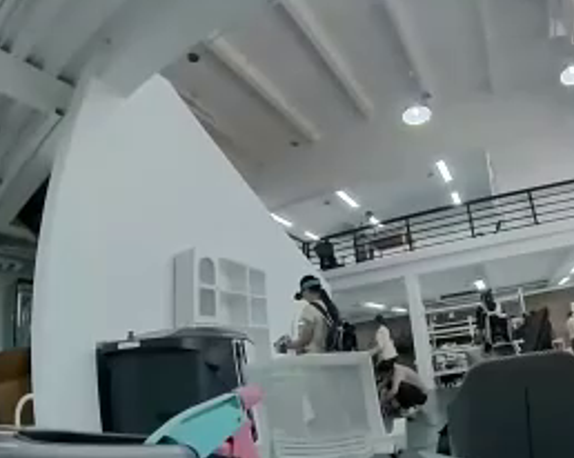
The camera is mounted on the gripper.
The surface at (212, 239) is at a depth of 3.4 m.
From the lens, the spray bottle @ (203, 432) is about 0.2 m away.
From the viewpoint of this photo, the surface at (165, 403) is 1.3 m away.
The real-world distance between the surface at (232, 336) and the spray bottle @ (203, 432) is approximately 1.5 m.
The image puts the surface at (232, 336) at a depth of 1.6 m.
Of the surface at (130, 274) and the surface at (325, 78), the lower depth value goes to the surface at (130, 274).
